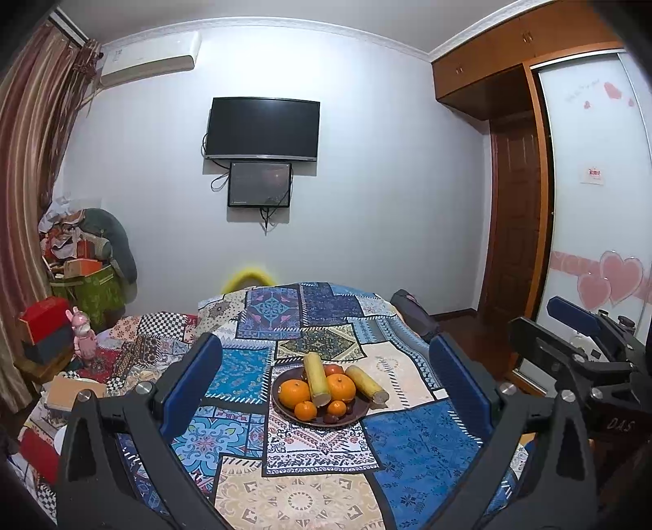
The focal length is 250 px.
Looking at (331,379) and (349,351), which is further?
(349,351)

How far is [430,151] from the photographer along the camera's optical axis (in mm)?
1823

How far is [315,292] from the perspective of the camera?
98.3cm

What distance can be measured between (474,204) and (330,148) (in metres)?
1.462

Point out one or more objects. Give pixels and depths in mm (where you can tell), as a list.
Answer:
- table (318, 497)
- red fruit (333, 369): 502 mm
- dark brown plate (359, 412): 410 mm
- wardrobe (590, 203)

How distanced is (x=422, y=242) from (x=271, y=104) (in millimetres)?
1564

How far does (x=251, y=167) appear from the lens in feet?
4.737

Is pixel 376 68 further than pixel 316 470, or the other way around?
pixel 376 68

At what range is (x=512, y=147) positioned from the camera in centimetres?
165.2

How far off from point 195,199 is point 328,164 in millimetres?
939

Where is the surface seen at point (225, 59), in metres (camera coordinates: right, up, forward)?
(-0.750, 1.500, 1.267)

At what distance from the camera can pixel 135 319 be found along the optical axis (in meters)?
0.899

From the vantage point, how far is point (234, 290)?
1.642 m

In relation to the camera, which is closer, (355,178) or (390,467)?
(390,467)

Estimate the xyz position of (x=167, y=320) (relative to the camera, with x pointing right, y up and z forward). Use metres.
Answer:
(-0.709, -0.254, 0.928)

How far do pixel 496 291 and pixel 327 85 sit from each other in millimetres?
2294

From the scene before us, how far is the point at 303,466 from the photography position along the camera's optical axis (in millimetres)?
270

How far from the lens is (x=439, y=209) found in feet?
6.408
